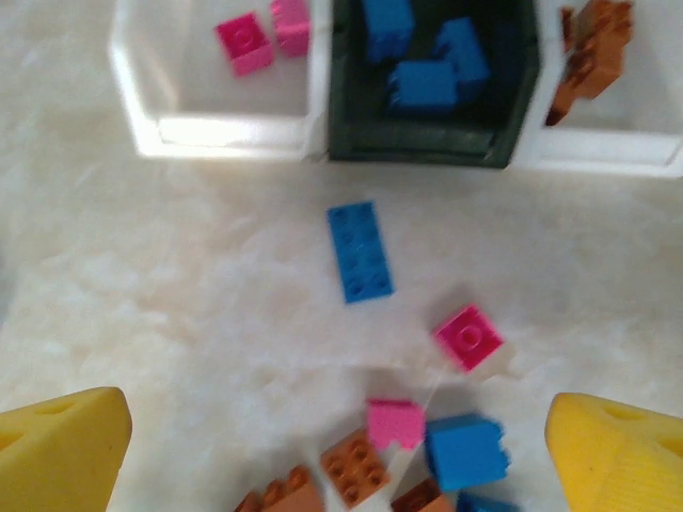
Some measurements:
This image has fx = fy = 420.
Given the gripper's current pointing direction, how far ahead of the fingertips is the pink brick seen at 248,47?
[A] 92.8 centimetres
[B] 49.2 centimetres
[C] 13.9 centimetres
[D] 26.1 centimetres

[D]

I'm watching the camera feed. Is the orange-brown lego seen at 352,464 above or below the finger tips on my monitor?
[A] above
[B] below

[B]

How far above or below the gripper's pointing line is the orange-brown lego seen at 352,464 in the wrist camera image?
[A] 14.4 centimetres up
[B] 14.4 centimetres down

[B]

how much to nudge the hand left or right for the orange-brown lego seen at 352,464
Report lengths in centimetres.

0.9 centimetres right

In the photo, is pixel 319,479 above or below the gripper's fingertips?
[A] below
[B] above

[A]

